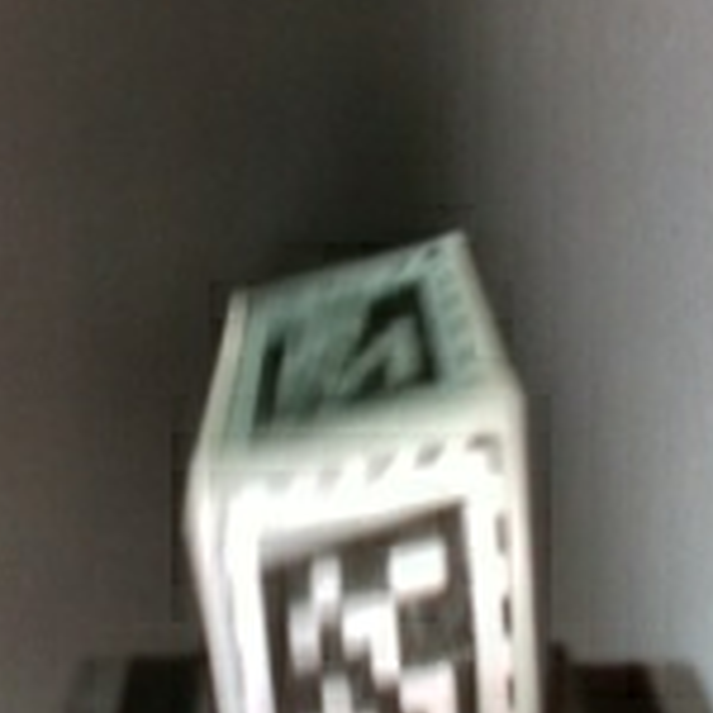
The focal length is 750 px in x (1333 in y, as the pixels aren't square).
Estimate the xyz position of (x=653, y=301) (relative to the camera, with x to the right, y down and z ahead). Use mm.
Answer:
(38, -4, 98)

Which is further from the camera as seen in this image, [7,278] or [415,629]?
[7,278]

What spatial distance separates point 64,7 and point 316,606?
0.174ft

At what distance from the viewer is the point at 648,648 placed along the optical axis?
0.353 feet

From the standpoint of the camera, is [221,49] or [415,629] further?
[221,49]

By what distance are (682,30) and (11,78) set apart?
3.20 inches

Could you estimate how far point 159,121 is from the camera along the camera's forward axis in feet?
0.301

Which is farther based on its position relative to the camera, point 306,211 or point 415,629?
point 306,211

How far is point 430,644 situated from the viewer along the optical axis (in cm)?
6.7

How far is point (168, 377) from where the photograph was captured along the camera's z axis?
0.098 metres

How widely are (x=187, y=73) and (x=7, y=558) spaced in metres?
0.046

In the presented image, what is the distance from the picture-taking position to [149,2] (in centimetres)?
8.9

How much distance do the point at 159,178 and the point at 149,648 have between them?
0.126ft

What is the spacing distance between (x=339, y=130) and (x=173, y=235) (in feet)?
0.074

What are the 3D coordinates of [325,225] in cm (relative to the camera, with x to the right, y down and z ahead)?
(-0.4, -0.9, 9.5)

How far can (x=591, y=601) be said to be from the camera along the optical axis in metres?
0.106

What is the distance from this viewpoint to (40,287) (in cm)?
9.6

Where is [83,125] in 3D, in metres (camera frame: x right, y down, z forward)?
(-0.034, -0.016, 0.092)

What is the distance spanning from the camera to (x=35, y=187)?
93 mm

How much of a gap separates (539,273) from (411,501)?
0.039m

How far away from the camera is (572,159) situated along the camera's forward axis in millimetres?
94
